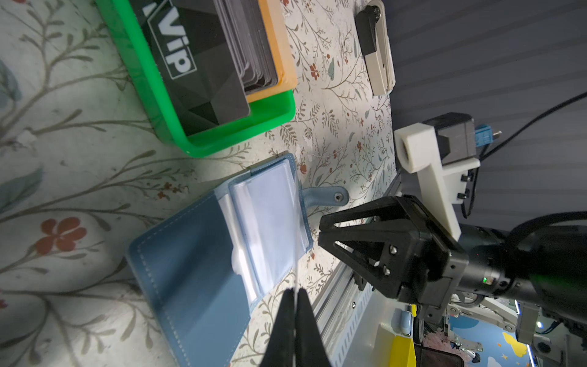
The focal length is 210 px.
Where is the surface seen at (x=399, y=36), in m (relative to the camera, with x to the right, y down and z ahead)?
(0.274, -0.356, 0.532)

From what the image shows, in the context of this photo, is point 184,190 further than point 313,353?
Yes

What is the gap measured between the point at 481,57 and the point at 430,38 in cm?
11.5

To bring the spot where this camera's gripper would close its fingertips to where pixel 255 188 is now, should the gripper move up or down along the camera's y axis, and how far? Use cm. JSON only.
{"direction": "up", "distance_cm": 4.7}

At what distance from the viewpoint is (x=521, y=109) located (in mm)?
446

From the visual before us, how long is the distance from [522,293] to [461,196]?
8.6 centimetres

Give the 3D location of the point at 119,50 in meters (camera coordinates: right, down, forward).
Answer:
(-0.089, -0.064, 0.105)

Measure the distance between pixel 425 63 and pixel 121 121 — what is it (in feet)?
2.107

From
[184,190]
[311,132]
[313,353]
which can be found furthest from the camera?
[311,132]

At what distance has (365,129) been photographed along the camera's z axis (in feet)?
1.298

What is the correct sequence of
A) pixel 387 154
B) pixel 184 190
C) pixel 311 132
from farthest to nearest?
pixel 387 154 > pixel 311 132 > pixel 184 190

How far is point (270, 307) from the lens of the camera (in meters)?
0.195

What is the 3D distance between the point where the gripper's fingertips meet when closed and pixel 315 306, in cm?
18.7

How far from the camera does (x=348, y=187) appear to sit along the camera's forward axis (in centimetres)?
33.4

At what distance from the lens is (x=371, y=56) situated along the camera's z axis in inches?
15.04

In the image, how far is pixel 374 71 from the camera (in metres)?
0.398

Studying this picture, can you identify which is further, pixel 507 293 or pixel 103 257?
pixel 507 293

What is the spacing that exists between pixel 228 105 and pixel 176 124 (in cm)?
3.0

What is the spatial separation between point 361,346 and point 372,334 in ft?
0.215

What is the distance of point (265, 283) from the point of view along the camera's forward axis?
17.6cm

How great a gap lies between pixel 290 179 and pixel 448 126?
13.1cm

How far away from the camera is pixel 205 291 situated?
12.4 cm

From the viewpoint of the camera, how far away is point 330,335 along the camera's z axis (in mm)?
282

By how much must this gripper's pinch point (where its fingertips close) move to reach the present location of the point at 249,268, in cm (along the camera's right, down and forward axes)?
(-3.4, 1.1, 6.9)

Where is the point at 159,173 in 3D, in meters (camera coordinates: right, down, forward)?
(-0.079, -0.006, 0.122)

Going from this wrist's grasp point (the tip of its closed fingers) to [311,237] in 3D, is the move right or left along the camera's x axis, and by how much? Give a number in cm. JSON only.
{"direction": "right", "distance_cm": 2.1}

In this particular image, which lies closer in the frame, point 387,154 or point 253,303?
point 253,303
